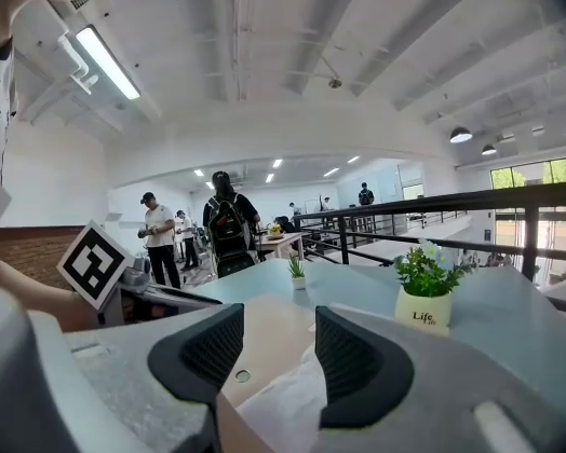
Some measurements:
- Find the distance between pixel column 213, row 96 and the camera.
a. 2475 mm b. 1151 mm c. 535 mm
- a
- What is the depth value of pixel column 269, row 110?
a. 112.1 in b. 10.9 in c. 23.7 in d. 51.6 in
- a
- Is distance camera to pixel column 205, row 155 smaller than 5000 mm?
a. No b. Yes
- b
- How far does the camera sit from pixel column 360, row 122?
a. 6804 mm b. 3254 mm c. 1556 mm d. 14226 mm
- b
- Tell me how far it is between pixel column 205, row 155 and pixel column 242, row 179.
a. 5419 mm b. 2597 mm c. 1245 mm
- b
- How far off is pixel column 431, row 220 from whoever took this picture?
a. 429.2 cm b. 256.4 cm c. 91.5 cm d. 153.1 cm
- a
